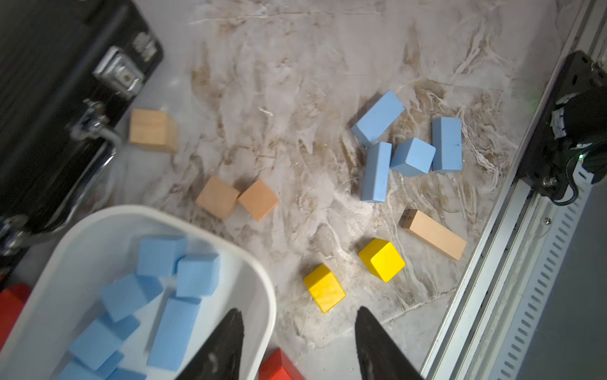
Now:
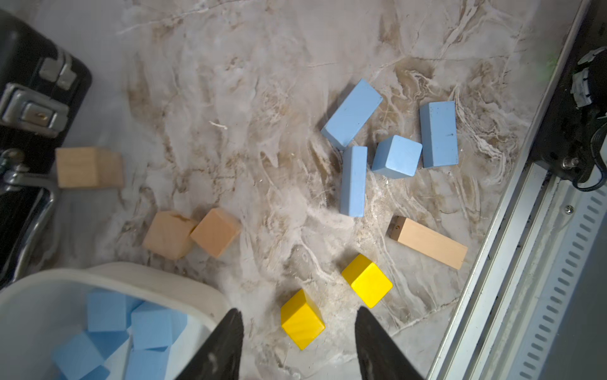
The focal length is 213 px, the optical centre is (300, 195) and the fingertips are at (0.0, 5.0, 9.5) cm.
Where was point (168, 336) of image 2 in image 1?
[206, 289]
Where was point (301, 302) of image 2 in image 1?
[323, 273]
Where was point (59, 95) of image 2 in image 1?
[140, 64]
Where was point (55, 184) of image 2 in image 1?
[123, 139]
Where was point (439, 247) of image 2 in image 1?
[443, 238]
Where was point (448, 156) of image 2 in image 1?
[454, 163]
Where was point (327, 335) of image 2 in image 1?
[342, 309]
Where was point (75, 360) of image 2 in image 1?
[121, 300]
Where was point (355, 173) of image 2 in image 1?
[381, 164]
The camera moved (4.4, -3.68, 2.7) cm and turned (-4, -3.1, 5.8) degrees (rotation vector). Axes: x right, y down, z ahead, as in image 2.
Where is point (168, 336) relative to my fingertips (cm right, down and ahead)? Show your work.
Same point in image 1: (206, 289)
Lens distortion: small
Corrected for the turn = (206, 289) rotated by (4, 3.1, -5.8) degrees = (231, 278)
Disparity in x = 231 - 168 = 63 px
Pixels from centre = 231 - 300 = -69 px
Depth = (focal length * move right - pixels from centre * move ahead) / disparity = (213 * 4.4 - (-69) * 2.7) / 63 = (937.2 - (-186.3)) / 63 = 1123.5 / 63 = 17.8 cm
Right of the camera ~ -11.0 cm
Down from the camera ~ 11.0 cm
From the fingertips = (right, down, depth) - fingertips = (-11.0, 11.0, 17.8) - (0.0, 5.0, 9.5) = (-11.0, 6.0, 8.3) cm
If I closed now, would that point be between the fingertips? no
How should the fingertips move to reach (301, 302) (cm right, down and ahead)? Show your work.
Same point in image 1: (323, 273)
Lens distortion: small
Corrected for the turn = (323, 273) rotated by (4, 3.1, -5.8) degrees = (341, 254)
Disparity in y = 254 - 302 = -48 px
Pixels from centre = 254 - 195 = 59 px
Depth = (focal length * move down - pixels from centre * move ahead) / disparity = (213 * (-3.68) - 59 * 2.7) / (-48) = (-783.84 - 159.3) / (-48) = -943.14 / (-48) = 19.6 cm
Right of the camera ~ 0.1 cm
Down from the camera ~ 9.2 cm
From the fingertips = (right, down, depth) - fingertips = (0.1, 9.2, 19.6) - (0.0, 5.0, 9.5) = (0.1, 4.2, 10.1) cm
If I closed now, would that point be between the fingertips? no
